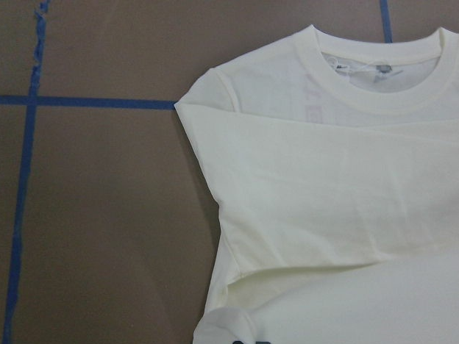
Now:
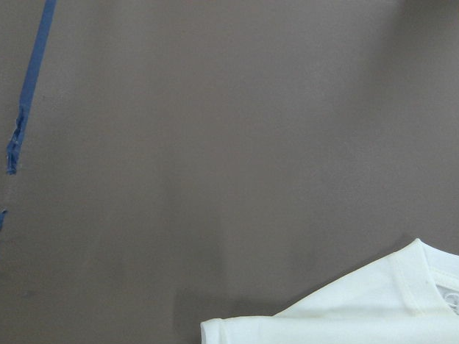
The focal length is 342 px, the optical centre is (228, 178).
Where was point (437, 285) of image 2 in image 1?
[322, 52]
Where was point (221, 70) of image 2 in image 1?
out of view
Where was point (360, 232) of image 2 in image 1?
[277, 22]
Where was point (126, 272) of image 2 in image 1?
[128, 38]
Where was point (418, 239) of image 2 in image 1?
[312, 25]
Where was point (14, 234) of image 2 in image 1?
[56, 15]
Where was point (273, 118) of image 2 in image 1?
out of view
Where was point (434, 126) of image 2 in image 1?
out of view
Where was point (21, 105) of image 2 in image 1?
out of view
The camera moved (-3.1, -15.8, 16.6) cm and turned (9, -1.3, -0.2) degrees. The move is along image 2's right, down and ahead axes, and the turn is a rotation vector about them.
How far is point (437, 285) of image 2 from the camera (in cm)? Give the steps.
Match in image 1: (322, 52)
Lens distortion: small
Without the rotation = (322, 52) rotated by (-9, 1.3, 0.2) degrees = (326, 110)
Shift in y = 110 − 285 = -175 px
Pixels from centre = 110 − 178 = -68 px
Depth = (focal length × move down − pixels from centre × move ahead) / shift = (342 × (-15.8) − (-68) × 16.6) / (-175) = (-5403.6 − (-1128.8)) / (-175) = -4274.8 / (-175) = 24.4 cm
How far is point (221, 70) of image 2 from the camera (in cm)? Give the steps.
Match in image 1: out of view, so can't triangulate
Depth ≈ 29.7 cm
